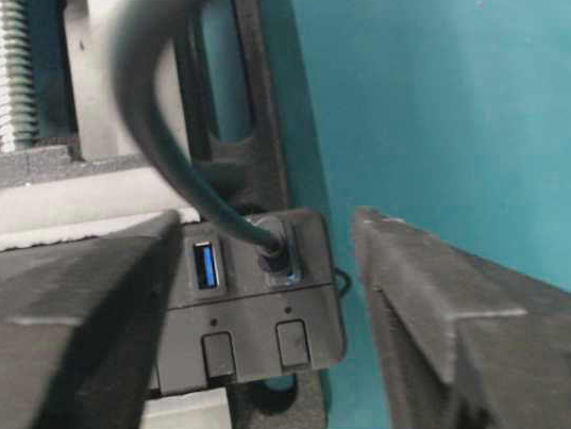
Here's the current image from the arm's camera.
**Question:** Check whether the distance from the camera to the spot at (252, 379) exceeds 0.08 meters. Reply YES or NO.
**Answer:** YES

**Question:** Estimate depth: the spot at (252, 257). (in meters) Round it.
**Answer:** It's about 0.19 meters away.

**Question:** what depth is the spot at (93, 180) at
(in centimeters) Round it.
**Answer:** The spot at (93, 180) sits about 19 centimeters away.

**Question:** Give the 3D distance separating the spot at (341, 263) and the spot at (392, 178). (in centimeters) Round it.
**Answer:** ~4 centimeters

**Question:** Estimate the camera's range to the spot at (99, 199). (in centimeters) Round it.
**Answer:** It's about 19 centimeters away.

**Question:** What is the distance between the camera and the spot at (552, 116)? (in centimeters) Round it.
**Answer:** Its depth is about 26 centimeters.

